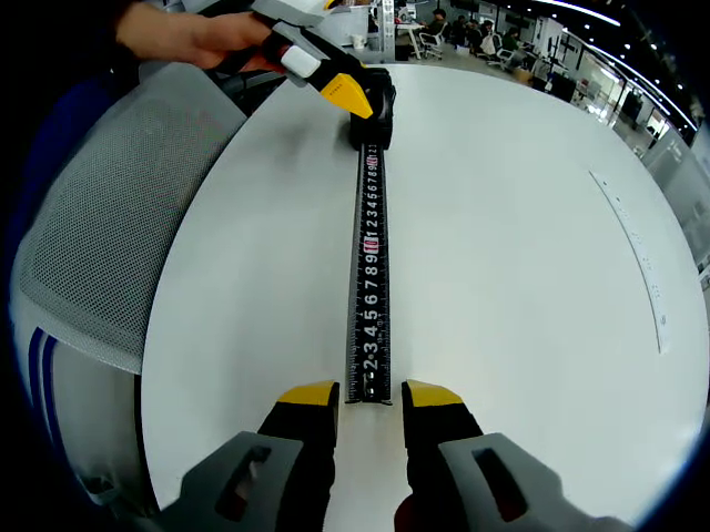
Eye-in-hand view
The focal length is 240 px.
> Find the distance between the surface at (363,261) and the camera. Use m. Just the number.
0.155
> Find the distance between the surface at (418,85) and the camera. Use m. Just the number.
0.338
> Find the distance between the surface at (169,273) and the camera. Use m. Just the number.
0.184
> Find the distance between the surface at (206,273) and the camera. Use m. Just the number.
0.179
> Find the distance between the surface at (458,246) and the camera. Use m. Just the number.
0.173
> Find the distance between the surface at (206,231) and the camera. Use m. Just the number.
0.202
